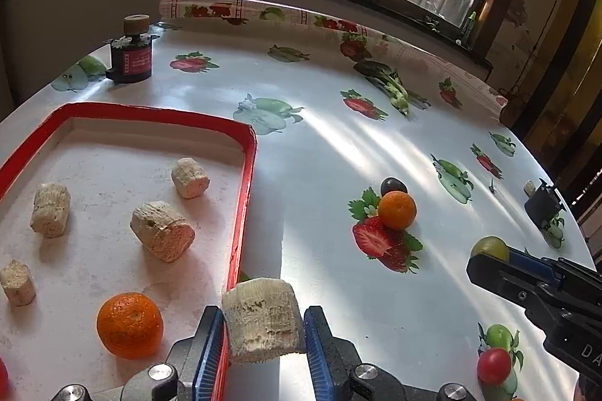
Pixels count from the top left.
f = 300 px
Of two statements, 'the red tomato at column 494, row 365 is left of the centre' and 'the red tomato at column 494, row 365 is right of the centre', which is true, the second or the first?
The second.
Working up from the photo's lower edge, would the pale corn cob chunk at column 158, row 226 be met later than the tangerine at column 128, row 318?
Yes.
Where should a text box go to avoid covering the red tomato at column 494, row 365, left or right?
Left.
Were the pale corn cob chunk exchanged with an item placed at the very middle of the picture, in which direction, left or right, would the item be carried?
Left.
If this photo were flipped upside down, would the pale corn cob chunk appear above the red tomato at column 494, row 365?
No.
